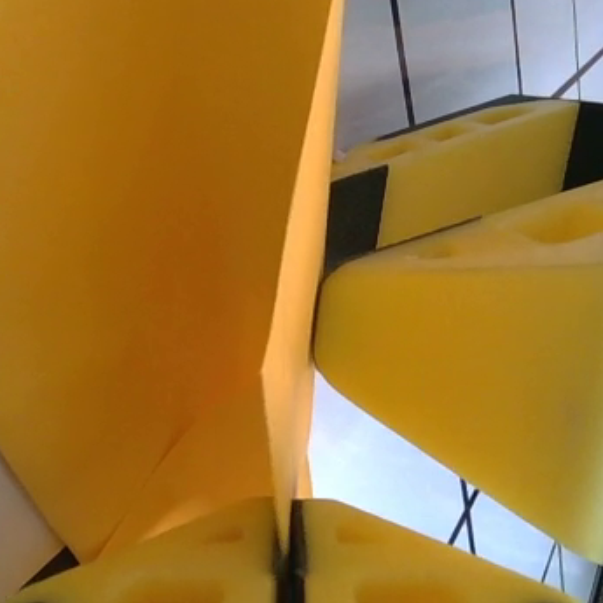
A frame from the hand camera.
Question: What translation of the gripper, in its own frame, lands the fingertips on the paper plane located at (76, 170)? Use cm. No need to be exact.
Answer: Left 3 centimeters / up 5 centimeters / forward 2 centimeters

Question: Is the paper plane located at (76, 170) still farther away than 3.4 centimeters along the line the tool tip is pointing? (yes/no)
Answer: No

